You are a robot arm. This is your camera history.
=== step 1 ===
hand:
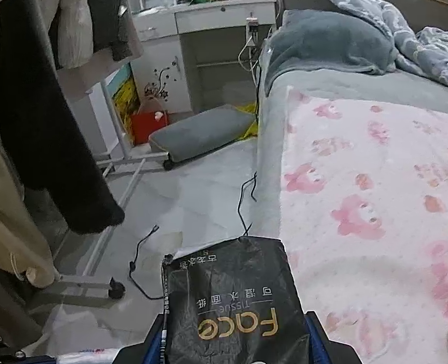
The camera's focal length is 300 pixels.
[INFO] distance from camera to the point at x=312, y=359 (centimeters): 8
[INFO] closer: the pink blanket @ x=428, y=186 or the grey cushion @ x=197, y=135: pink blanket
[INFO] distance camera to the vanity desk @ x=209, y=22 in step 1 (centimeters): 131
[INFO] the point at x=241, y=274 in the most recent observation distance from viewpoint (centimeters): 11
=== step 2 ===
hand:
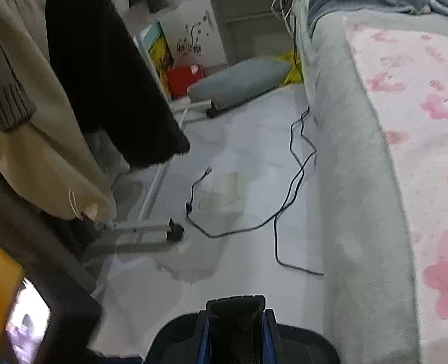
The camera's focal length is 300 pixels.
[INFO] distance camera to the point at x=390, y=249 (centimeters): 18
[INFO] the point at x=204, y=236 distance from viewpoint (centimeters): 78
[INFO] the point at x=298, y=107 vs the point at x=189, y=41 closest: point at x=298, y=107
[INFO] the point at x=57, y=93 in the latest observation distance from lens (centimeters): 39
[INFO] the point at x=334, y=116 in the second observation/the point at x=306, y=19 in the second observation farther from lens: point at x=306, y=19 in the second observation
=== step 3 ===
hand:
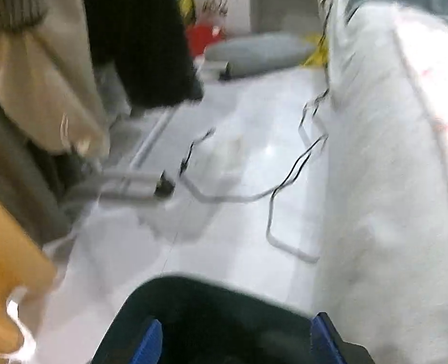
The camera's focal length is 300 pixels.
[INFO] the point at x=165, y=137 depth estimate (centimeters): 93
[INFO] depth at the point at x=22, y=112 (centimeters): 41
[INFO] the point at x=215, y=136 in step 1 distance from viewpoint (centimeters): 133
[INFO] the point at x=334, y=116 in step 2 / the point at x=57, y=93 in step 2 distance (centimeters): 42
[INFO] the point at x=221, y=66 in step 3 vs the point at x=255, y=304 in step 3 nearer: point at x=255, y=304 in step 3
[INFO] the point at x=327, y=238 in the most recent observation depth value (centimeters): 43
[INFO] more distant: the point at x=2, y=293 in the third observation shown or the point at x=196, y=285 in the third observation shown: point at x=2, y=293 in the third observation shown
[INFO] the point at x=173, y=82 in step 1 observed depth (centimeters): 152
